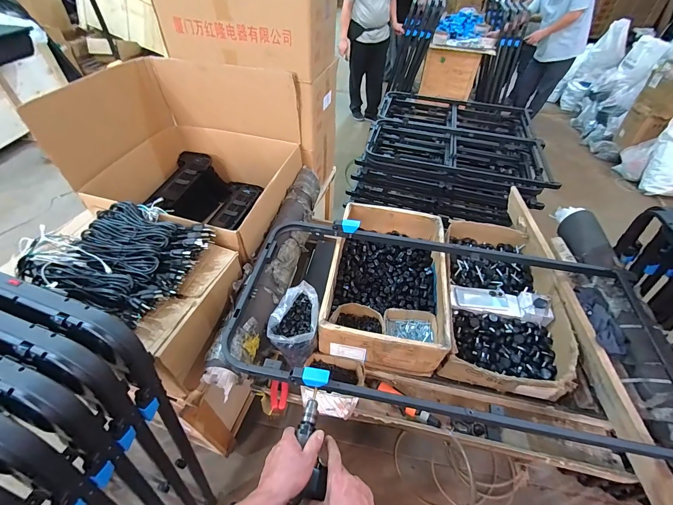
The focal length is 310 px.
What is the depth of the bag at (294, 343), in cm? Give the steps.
Edges: (303, 280), (302, 366)
Physical size ~ 24.7 cm
Apparent size = sqrt((303 - 302)**2 + (366 - 280)**2) = 86 px
Distance from the camera = focal length * physical size / apparent size = 310 * 24.7 / 86 = 89.0 cm
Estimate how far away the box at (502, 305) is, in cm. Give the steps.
Edges: (450, 293), (553, 312)
Physical size ~ 33.0 cm
Apparent size = sqrt((553 - 450)**2 + (312 - 293)**2) = 105 px
Distance from the camera = focal length * physical size / apparent size = 310 * 33.0 / 105 = 97.4 cm
